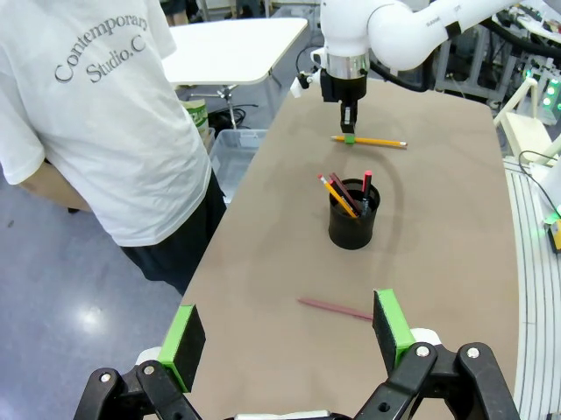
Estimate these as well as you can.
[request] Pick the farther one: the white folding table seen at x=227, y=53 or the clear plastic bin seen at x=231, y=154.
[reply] The clear plastic bin
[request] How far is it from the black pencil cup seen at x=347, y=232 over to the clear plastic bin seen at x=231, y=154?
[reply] ~1.691 m
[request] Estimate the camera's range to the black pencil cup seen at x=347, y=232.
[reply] ~0.529 m
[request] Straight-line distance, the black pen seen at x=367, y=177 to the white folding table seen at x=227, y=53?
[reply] ~0.880 m
